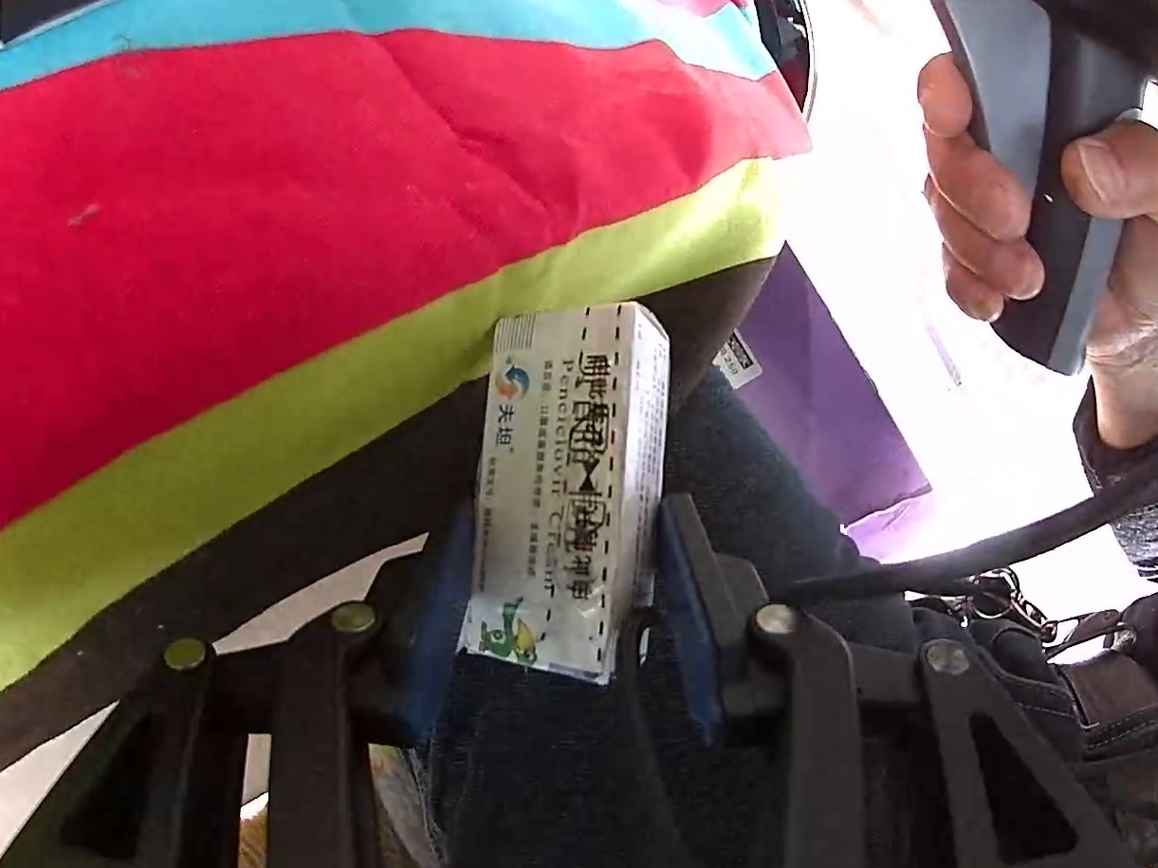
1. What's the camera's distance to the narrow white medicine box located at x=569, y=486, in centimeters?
11.2 centimeters.
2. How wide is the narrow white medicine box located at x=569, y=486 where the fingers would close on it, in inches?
1.5 inches.
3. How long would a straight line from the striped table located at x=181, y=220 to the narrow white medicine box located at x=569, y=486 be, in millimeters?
86 millimeters.
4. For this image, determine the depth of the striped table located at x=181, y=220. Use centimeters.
8.0 centimeters.
